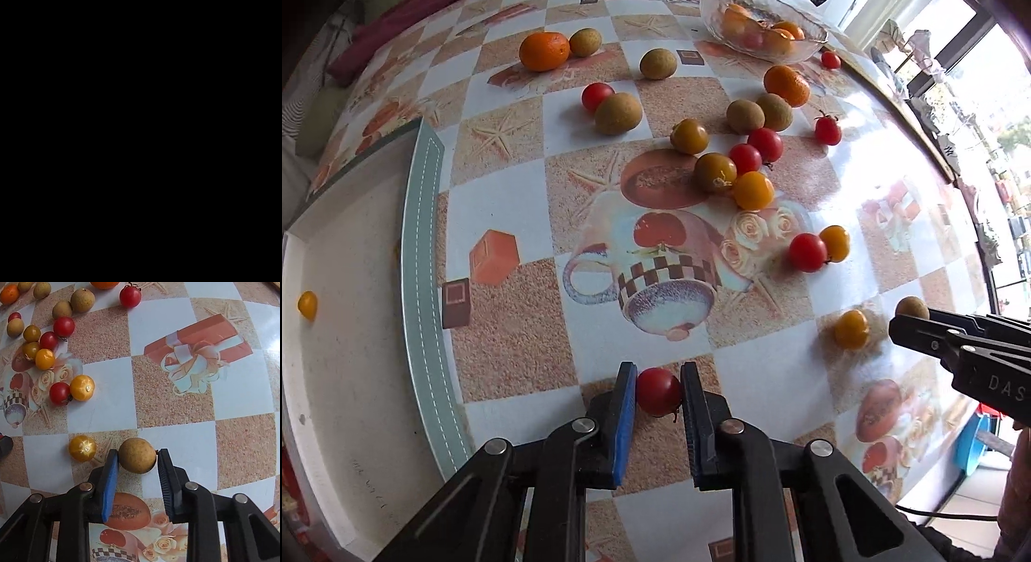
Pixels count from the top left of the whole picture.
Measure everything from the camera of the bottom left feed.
gripper aperture needed for the longan at pixel 137,455?

Looks like 2.6 centimetres.

Estimate depth: the longan at pixel 137,455.

About 10.9 centimetres.

